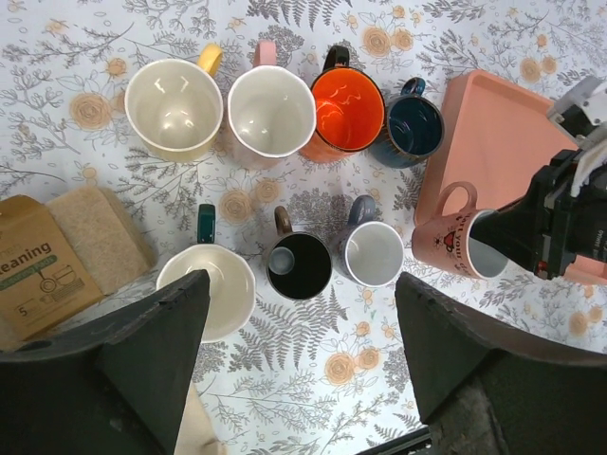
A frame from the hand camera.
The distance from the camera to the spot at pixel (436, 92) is 51.2 cm.
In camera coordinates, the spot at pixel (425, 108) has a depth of 44.4 cm.
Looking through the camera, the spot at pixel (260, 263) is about 43.6 cm away.
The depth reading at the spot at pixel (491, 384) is 7.2 cm.
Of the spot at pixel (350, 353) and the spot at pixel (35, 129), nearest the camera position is the spot at pixel (35, 129).
